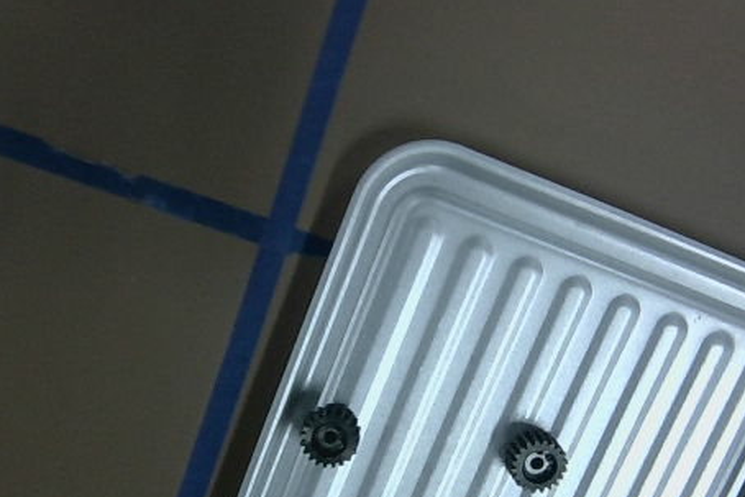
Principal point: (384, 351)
(1) What translation vector, in mm, points from the camera to the small black bearing gear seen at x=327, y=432? Axes: x right, y up, z backward.
Solution: -19, -27, -256
